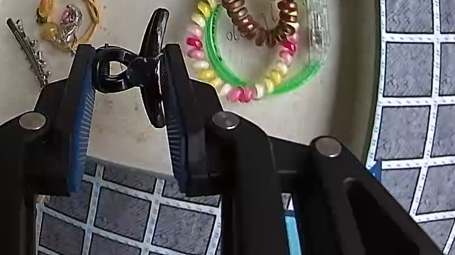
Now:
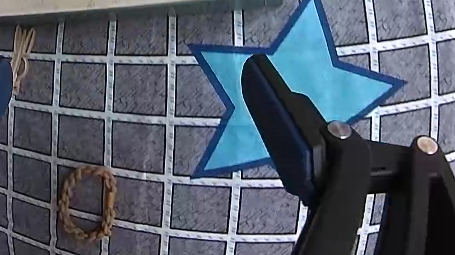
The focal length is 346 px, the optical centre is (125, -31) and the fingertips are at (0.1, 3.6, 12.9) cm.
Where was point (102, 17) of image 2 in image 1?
[149, 174]
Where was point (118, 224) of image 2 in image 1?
out of view
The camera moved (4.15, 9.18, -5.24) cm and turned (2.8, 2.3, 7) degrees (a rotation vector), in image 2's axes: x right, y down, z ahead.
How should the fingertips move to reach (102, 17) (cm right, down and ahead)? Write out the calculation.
Match in image 1: (149, 174)
Lens distortion: too large to triangulate
Depth by eye ≈ 23.1 cm
Right of the camera = (x − centre x) × depth / focal length = (102 − 125) × 23.1 / 346 = -1.5 cm
Down from the camera = (y − centre y) × depth / focal length = (17 − (-31)) × 23.1 / 346 = 3.2 cm
Offset = (right, down, depth) − fingertips = (-1.5, 3.2, 23.1) − (0.1, 3.6, 12.9) = (-1.6, -0.4, 10.2) cm
Between the fingers? no
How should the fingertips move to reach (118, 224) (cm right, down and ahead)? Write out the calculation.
Match in image 1: out of view, so can't triangulate
Depth by eye ≈ 18.8 cm
Right of the camera ≈ -0.5 cm
Down from the camera ≈ 17.3 cm
Offset = (right, down, depth) − fingertips = (-0.5, 17.3, 18.8) − (0.1, 3.6, 12.9) = (-0.6, 13.7, 5.9) cm
Between the fingers? no
